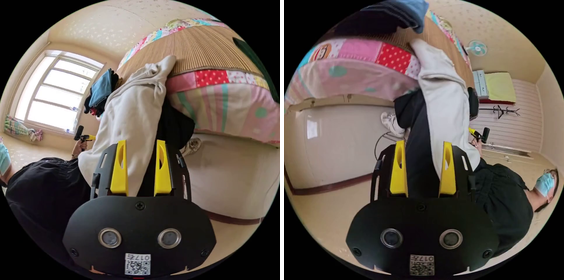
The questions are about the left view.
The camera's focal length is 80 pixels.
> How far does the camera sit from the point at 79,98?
1503 mm.
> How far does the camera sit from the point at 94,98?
673 mm.
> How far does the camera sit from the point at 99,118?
1093 mm.
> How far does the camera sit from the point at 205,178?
569 mm.
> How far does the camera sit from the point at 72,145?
1455 mm.
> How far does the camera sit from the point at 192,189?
628 mm.
